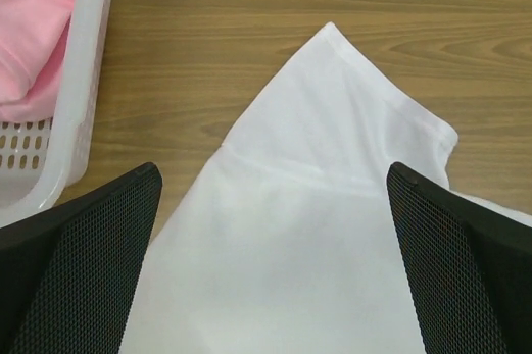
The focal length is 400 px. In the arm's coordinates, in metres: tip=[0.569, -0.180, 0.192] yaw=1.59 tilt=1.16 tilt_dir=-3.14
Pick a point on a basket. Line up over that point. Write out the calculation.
Basket: pixel (16, 168)
Where the gripper would land: (274, 208)
Gap right in the image ~ -0.199 m
Gap up in the image ~ 0.029 m
Image right, in the arm's axes = (cos(yaw), sin(yaw)) = (cos(1.59), sin(1.59)) = (-0.019, 1.000)
Image up, in the arm's axes = (-sin(yaw), cos(yaw)) = (-1.000, -0.019)
Move = gap right * image right + gap up * image up = -0.199 * (-0.019, 1.000) + 0.029 * (-1.000, -0.019) = (-0.025, -0.200) m
Target = tip + move = (0.569, -0.180) + (-0.025, -0.200) = (0.544, -0.380) m
Length of the move = sqrt((-0.025)**2 + (-0.200)**2) = 0.202 m
Lined up before the move (within 0.02 m)? 0.202 >= 0.02, so no
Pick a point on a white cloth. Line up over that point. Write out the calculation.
White cloth: pixel (276, 264)
Where the gripper would land: (274, 208)
Gap right in the image ~ 0.001 m
Gap up in the image ~ -0.042 m
Image right, in the arm's axes = (cos(yaw), sin(yaw)) = (cos(1.59), sin(1.59)) = (-0.019, 1.000)
Image up, in the arm's axes = (-sin(yaw), cos(yaw)) = (-1.000, -0.019)
Move = gap right * image right + gap up * image up = 0.001 * (-0.019, 1.000) + (-0.042) * (-1.000, -0.019) = (0.042, 0.002) m
Target = tip + move = (0.569, -0.180) + (0.042, 0.002) = (0.611, -0.178) m
Length of the move = sqrt(0.042**2 + 0.002**2) = 0.042 m
Lined up before the move (within 0.02 m)? 0.042 >= 0.02, so no
